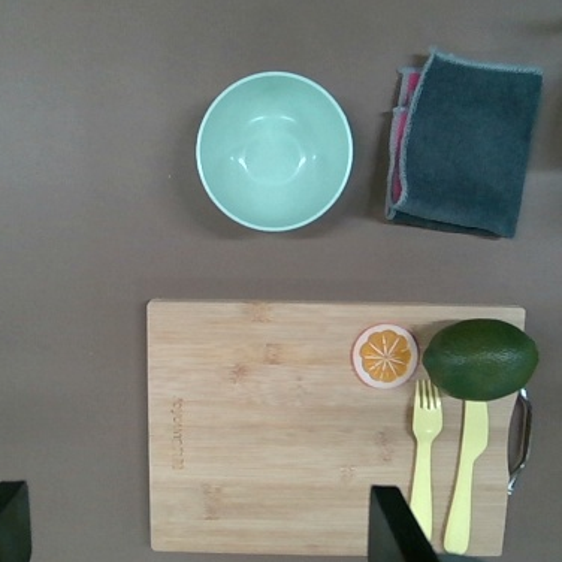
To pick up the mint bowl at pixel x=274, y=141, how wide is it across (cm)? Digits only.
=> 12.0
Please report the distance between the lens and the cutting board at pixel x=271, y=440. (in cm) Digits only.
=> 52.2
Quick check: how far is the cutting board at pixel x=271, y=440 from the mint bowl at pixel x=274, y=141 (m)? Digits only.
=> 0.262
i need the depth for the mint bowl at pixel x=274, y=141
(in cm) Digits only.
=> 48.0
